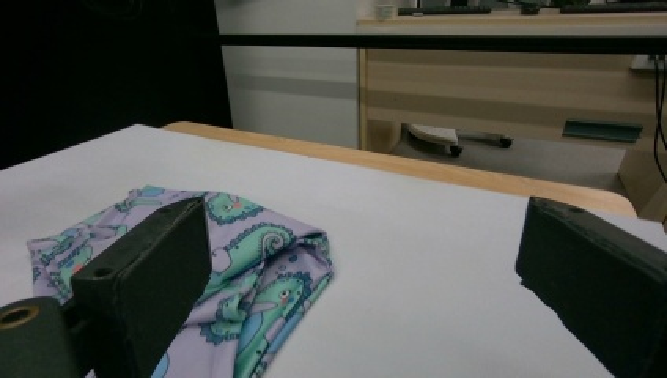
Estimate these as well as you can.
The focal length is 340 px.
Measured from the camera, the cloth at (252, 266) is 0.28 m away.
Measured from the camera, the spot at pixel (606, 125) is 1.17 m away.
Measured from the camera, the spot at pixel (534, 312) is 0.24 m away.
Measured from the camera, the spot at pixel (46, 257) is 0.29 m away.
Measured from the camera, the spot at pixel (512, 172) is 1.68 m away.
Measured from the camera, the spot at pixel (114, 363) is 0.06 m away.
